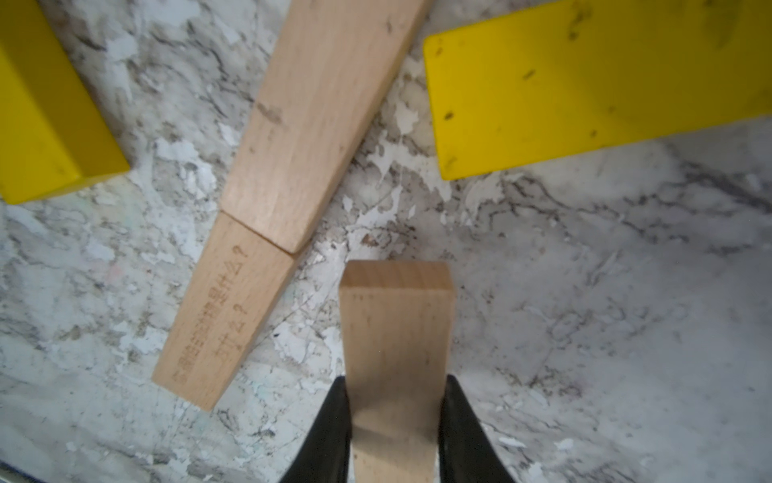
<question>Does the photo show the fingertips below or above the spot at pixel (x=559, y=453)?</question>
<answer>Above</answer>
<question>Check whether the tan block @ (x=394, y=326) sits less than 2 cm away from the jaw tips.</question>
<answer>No</answer>
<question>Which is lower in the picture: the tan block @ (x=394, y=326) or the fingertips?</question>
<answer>The fingertips</answer>
